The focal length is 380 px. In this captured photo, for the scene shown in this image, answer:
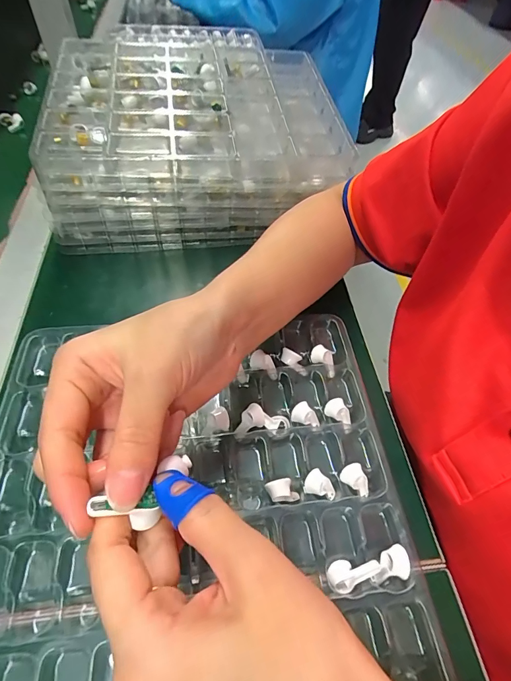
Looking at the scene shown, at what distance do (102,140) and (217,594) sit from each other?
38.7 centimetres

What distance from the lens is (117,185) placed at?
34.6 cm

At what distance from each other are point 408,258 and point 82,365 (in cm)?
23.7

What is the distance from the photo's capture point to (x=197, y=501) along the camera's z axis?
14.4 centimetres

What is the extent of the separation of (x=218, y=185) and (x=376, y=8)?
0.811 meters

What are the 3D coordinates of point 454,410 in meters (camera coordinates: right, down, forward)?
(0.116, 0.041, 0.223)

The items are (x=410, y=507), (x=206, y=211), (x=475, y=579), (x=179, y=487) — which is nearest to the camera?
(x=179, y=487)

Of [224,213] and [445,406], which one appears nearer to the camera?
[445,406]

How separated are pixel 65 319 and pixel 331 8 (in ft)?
2.918

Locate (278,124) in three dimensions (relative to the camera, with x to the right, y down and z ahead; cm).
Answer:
(2.5, -23.3, 41.0)

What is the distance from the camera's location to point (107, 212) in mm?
365

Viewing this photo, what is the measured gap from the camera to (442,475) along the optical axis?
0.726ft

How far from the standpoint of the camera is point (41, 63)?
0.855 m

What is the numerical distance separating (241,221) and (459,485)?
0.303 meters

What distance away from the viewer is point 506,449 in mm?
191

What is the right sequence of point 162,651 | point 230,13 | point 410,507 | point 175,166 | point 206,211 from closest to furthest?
point 162,651 < point 410,507 < point 175,166 < point 206,211 < point 230,13

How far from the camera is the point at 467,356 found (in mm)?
221

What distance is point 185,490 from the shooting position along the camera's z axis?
0.495 feet

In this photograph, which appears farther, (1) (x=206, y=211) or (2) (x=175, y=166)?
(1) (x=206, y=211)

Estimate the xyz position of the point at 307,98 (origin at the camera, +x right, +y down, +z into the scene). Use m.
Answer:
(0.060, -0.281, 0.442)

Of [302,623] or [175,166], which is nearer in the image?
[302,623]

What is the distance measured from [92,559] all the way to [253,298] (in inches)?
5.88

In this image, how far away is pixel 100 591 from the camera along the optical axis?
125 mm
